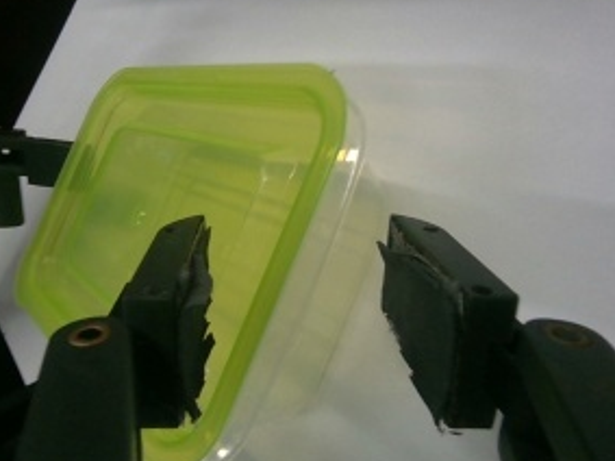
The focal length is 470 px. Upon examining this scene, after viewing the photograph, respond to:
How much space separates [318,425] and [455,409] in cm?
7.7

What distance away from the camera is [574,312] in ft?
0.385

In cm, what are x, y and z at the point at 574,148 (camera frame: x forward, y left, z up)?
(12.8, -6.8, 2.1)

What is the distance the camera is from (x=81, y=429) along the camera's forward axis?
50mm

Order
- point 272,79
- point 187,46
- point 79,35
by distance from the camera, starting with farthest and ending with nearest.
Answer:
point 79,35, point 187,46, point 272,79

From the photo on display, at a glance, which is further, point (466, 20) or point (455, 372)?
point (466, 20)

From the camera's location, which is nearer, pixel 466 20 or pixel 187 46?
pixel 466 20

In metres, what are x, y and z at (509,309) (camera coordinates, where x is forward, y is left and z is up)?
(0.073, -0.030, -0.012)

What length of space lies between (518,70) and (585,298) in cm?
6.8

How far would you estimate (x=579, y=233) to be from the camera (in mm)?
122

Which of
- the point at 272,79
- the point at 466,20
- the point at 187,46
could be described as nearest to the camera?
the point at 272,79

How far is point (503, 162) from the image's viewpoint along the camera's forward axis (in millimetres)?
138

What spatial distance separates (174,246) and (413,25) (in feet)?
0.423

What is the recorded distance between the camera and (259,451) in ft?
0.512

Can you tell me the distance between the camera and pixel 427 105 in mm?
159

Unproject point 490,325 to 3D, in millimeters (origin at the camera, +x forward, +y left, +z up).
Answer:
(74, -27, -14)

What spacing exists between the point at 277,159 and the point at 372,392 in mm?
96

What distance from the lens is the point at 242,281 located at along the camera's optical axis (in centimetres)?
18.2

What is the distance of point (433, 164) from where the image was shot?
15.1 centimetres

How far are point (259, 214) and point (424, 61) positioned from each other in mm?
81

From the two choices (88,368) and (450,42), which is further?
(450,42)

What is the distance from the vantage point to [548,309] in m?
0.121
